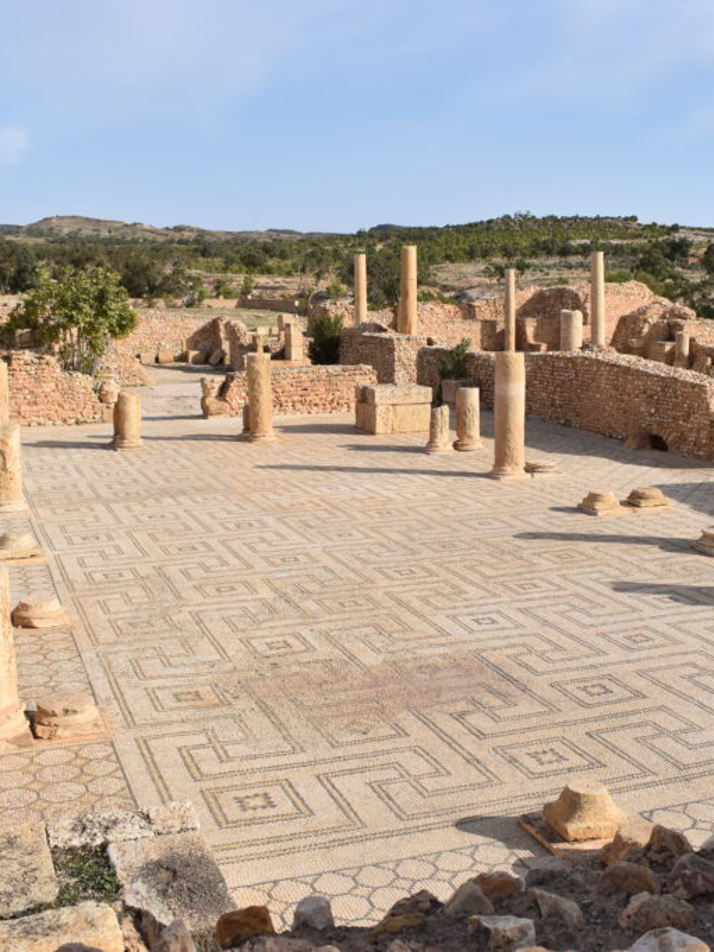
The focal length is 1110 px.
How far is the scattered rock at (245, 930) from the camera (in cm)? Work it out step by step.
Edges: (214, 935), (272, 917)
Physical span ≈ 20.7 cm
Span in the image = √((272 - 214)² + (935 - 917)²) = 61 px
Distance from the camera = focal length × physical span / span in the image = 1110 × 20.7 / 61 = 376.7 cm
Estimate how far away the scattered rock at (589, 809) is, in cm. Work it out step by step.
Edges: (541, 815), (626, 816)
Physical span ≈ 38.7 cm
Span in the image = √((626 - 541)² + (816 - 815)²) = 85 px
Distance from the camera = focal length × physical span / span in the image = 1110 × 38.7 / 85 = 505.4 cm
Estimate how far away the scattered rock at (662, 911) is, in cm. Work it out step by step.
Edges: (619, 917), (695, 917)
Physical span ≈ 23.8 cm
Span in the image = 695 - 619 = 76 px
Distance from the camera = focal length × physical span / span in the image = 1110 × 23.8 / 76 = 347.6 cm
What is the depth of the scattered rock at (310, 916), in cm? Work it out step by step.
Edges: (292, 915), (334, 915)
Physical span ≈ 14.4 cm
Span in the image = 334 - 292 = 42 px
Distance from the camera = focal length × physical span / span in the image = 1110 × 14.4 / 42 = 380.6 cm
